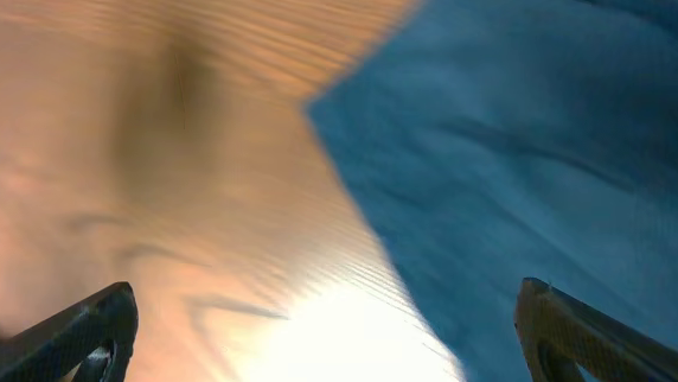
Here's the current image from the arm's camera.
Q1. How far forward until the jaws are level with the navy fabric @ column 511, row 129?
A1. 193 millimetres

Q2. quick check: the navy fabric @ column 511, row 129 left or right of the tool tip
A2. right

